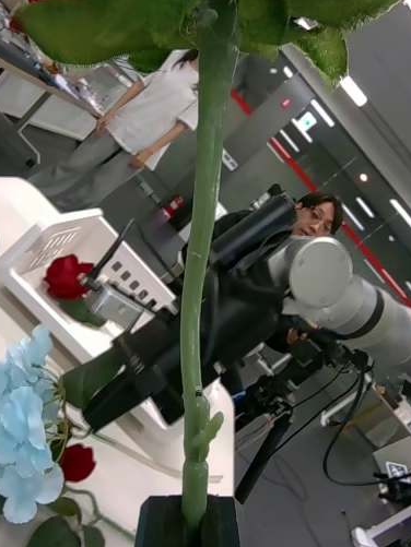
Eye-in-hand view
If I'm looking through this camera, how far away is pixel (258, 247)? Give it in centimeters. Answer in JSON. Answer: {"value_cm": 41}
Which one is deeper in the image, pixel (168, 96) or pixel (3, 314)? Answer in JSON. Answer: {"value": "pixel (168, 96)"}
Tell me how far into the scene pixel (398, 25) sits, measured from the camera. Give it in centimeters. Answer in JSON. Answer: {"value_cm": 387}
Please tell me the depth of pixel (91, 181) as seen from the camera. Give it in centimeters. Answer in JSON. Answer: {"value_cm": 270}
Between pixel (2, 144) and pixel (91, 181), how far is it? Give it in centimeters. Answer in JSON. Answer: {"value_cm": 91}
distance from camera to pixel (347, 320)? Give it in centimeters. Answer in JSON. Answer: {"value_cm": 43}
